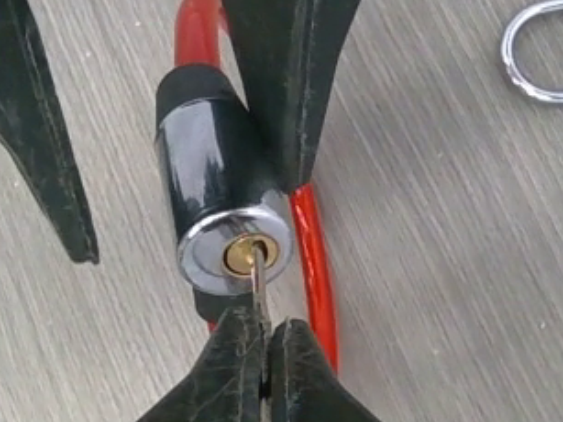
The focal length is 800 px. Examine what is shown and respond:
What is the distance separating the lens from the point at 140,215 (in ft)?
1.30

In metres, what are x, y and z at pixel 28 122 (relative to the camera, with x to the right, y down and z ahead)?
(-0.043, -0.015, 0.136)

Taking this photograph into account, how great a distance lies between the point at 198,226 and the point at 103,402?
25.3 centimetres

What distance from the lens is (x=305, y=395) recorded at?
102 mm

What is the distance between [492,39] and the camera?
16.09 inches

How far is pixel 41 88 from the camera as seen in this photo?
134 millimetres

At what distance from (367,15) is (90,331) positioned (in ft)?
0.70

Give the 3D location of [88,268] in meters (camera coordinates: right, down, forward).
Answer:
(-0.096, 0.029, 0.394)

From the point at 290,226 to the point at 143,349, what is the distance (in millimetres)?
242

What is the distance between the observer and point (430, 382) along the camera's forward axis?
0.38 metres

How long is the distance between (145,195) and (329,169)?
0.304 feet

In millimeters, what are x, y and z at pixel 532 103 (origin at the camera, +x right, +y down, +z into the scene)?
(127, -54, 401)

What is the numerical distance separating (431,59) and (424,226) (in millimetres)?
87

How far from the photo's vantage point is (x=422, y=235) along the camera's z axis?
0.39 metres

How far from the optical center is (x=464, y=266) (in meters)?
0.39

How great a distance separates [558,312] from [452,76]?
12.9cm

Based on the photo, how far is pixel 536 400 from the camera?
37.2cm

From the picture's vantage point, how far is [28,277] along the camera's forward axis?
39.4 cm
